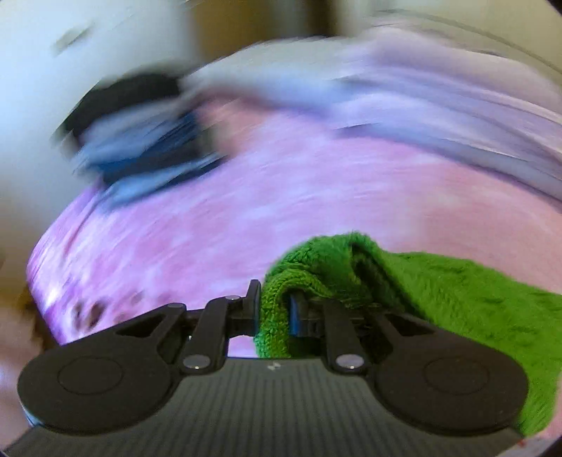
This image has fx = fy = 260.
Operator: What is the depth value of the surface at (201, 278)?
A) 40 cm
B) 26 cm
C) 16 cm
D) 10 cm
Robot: A) 40 cm
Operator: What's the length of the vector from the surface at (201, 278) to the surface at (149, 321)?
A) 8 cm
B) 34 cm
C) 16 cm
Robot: B) 34 cm
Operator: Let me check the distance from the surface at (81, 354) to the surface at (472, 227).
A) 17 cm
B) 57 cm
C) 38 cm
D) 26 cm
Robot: B) 57 cm
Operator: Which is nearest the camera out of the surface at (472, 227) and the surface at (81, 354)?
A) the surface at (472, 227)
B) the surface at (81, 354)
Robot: B) the surface at (81, 354)
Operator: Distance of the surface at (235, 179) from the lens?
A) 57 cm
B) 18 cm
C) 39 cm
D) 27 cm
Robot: A) 57 cm
